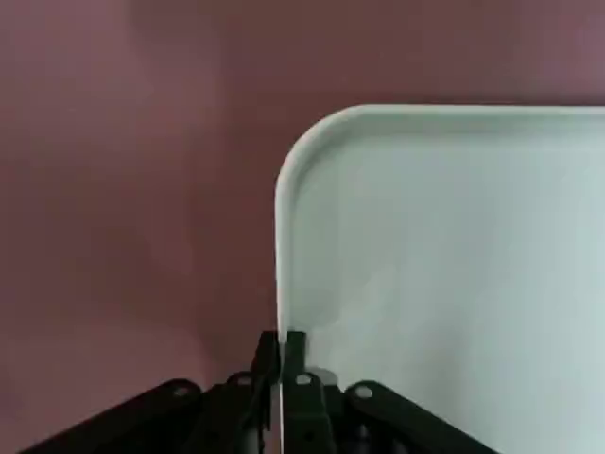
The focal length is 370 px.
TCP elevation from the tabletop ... 22 mm
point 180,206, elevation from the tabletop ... 0 mm
